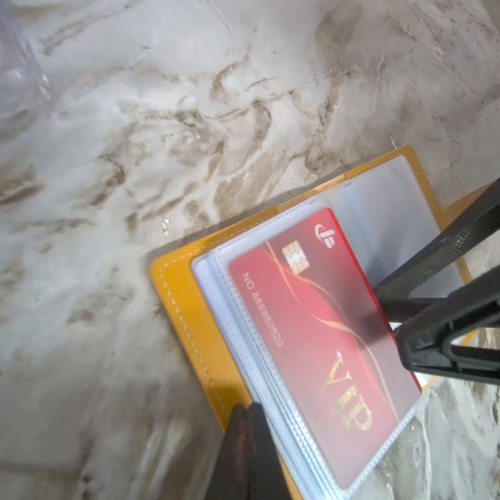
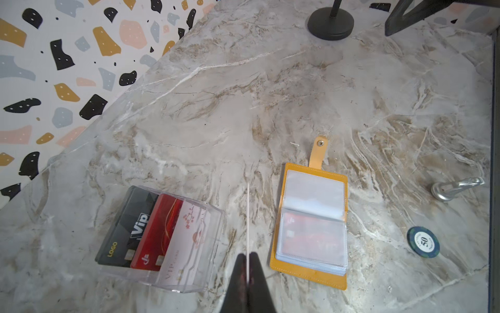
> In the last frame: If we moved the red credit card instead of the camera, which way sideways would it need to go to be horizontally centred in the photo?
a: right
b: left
a
